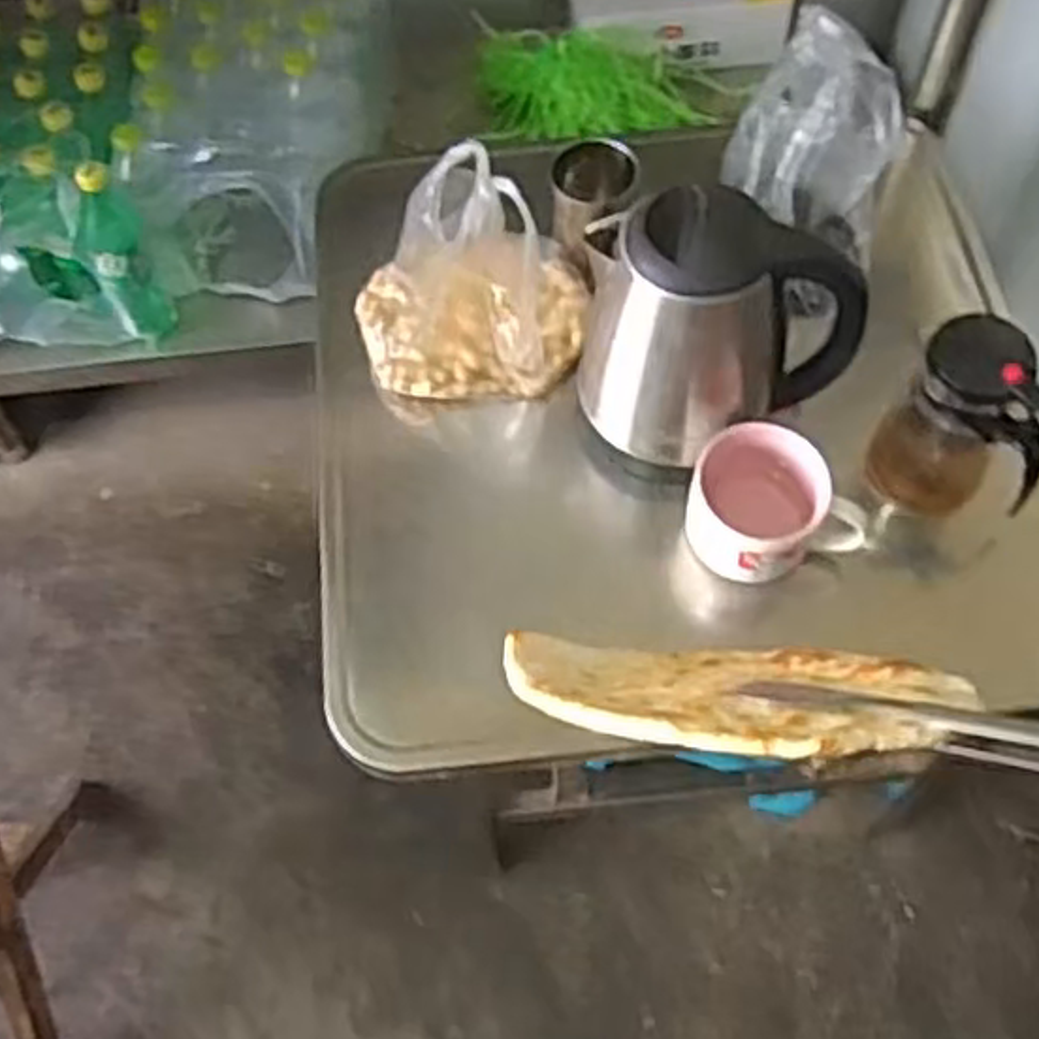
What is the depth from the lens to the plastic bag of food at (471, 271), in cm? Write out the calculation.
Opposite edges: (471, 140), (471, 402)
Physical size parallel to the image plane: about 20.6 cm
Size in pixels = 402 - 140 = 262 px
Focal length: about 1210 px
Depth = focal length * physical size / size in pixels = 1210 * 20.6 / 262 = 95.1 cm
